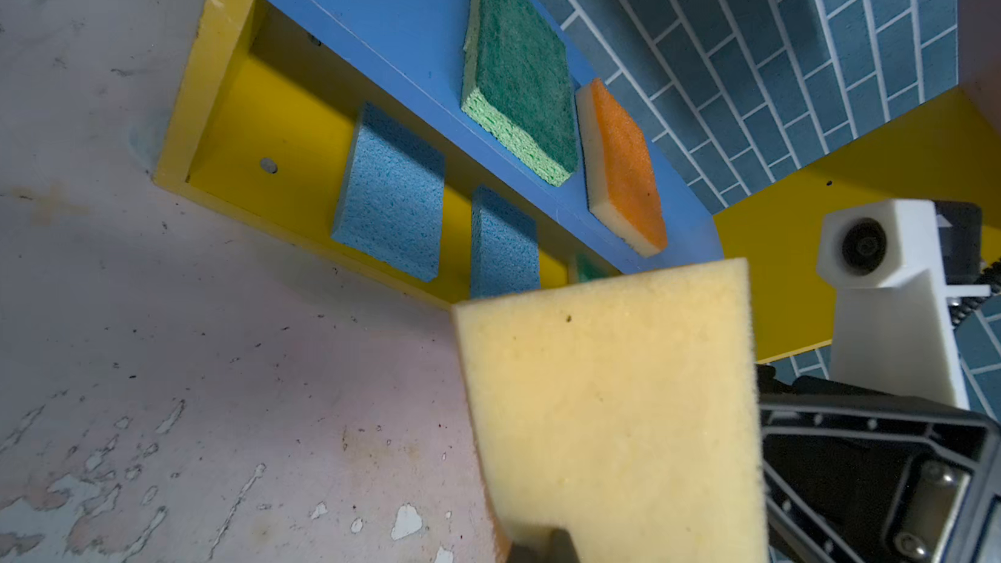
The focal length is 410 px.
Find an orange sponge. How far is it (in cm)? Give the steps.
Position in the image: (621, 177)
Endpoints: (595, 79), (635, 251)
Size in the image = sqrt((635 - 595)^2 + (251 - 79)^2) = 177 px
Actual size: about 12.7 cm
Distance = focal length * actual size / size in the image = 410 * 12.7 / 177 = 29.4 cm
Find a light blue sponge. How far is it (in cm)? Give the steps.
Position in the image: (386, 222)
Endpoints: (343, 179), (441, 203)
Size in the image = sqrt((441 - 343)^2 + (203 - 179)^2) = 101 px
Actual size: about 7.6 cm
Distance = focal length * actual size / size in the image = 410 * 7.6 / 101 = 30.9 cm
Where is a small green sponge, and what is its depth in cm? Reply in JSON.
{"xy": [515, 80], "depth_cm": 21.0}
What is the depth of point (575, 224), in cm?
25.8
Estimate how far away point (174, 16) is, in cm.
25.8
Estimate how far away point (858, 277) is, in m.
0.15
